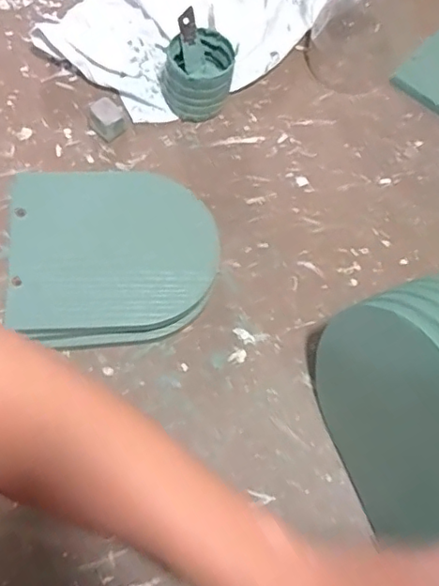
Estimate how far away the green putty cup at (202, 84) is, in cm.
54.9
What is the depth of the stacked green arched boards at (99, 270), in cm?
48.2
